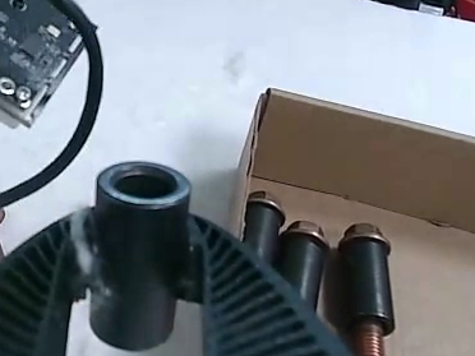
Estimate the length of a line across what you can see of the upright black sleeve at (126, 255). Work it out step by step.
Physical size ≈ 2.3 cm
Edges: (76, 254), (187, 257)
Size in the image = sqrt((187 - 76)^2 + (257 - 254)^2) = 111 px
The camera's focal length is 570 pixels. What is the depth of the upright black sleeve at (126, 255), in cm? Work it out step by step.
Distance from the camera = focal length * physical size / size in the image = 570 * 2.3 / 111 = 11.8 cm
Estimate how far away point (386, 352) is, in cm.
21.4
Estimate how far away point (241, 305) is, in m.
0.096
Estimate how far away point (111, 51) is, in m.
0.323
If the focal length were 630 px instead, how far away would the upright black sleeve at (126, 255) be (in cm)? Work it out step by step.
Distance from the camera = focal length * physical size / size in the image = 630 * 2.3 / 111 = 13.1 cm
